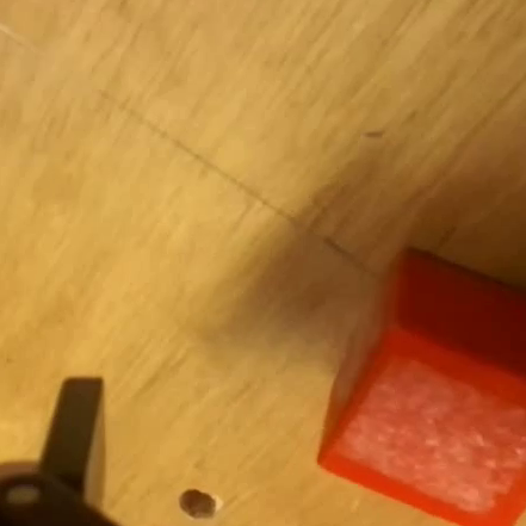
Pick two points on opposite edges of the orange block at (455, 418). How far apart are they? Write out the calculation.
Real size ≈ 4.4 cm
Opposite edges: (419, 508), (510, 287)
Size in the image = √((510 - 419)² + (508 - 287)²) = 239 px
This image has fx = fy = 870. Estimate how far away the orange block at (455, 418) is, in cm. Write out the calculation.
Distance from the camera = focal length · real size / size in the image = 870 · 4.4 / 239 = 16.0 cm
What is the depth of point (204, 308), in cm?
18.9
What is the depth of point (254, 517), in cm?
21.7
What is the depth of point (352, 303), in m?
0.178
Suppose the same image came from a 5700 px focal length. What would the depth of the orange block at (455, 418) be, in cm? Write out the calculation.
Distance from the camera = focal length · real size / size in the image = 5700 · 4.4 / 239 = 104.9 cm
